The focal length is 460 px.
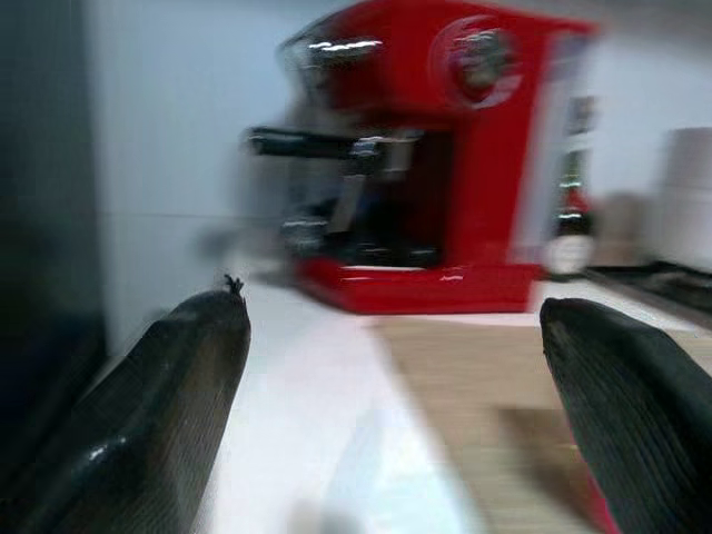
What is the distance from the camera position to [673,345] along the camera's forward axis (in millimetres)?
72

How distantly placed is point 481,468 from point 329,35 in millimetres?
339

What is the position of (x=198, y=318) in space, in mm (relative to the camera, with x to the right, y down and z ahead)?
(-28, 9, 78)

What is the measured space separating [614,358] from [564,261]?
53.6cm

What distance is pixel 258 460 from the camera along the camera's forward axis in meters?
0.22

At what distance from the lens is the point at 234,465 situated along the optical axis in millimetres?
215

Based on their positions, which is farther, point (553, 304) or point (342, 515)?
point (342, 515)

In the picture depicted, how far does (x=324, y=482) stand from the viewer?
8.24 inches

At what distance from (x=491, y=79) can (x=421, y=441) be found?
0.926 feet

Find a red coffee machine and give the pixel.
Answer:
(446, 210)

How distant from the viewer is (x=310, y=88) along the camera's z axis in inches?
16.94

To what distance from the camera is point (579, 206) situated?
0.56 metres

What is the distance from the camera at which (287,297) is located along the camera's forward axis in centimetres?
45.6

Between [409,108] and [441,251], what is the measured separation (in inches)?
5.44

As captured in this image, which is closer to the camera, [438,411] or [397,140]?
[438,411]

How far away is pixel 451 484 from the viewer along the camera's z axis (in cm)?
21.3

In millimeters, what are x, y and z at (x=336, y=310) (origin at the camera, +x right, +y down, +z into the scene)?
(-22, 42, 425)

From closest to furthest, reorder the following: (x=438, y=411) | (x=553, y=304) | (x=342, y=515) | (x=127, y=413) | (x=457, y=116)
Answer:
(x=127, y=413), (x=553, y=304), (x=342, y=515), (x=438, y=411), (x=457, y=116)
